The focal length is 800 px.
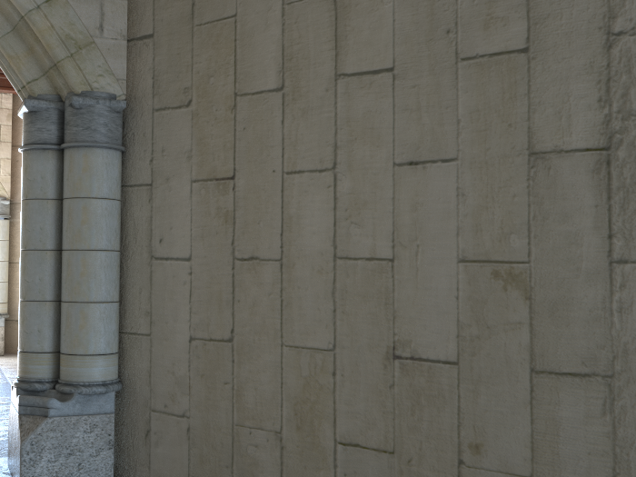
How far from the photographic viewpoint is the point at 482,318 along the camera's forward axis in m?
2.67

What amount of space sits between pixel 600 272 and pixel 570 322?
178mm

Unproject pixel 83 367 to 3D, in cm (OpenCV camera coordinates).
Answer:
(-104, 57, 349)

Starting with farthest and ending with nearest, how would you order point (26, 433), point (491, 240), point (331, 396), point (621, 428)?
1. point (26, 433)
2. point (331, 396)
3. point (491, 240)
4. point (621, 428)

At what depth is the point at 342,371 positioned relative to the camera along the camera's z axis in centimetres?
298

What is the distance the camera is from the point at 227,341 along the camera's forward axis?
3.31 meters

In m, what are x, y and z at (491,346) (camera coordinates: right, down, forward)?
(0.56, 0.35, 2.65)

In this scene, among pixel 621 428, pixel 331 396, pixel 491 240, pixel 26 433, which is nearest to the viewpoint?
pixel 621 428

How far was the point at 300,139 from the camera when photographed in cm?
314

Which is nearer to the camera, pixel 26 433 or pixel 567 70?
pixel 567 70

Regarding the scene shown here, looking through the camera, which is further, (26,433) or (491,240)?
(26,433)

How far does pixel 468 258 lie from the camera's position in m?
2.71

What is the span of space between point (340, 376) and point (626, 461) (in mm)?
1017

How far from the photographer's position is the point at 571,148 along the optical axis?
2.53 metres

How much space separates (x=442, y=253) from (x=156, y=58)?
1680 millimetres

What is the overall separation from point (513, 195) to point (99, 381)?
1.98 m

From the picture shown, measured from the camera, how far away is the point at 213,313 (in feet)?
11.0

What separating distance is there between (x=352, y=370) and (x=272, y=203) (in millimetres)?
739

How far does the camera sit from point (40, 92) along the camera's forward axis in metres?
3.62

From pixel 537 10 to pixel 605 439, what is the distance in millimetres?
1343

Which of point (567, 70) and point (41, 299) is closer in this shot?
point (567, 70)

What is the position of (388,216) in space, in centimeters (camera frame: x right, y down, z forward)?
(25, -8, 289)

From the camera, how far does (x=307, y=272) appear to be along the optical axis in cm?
309
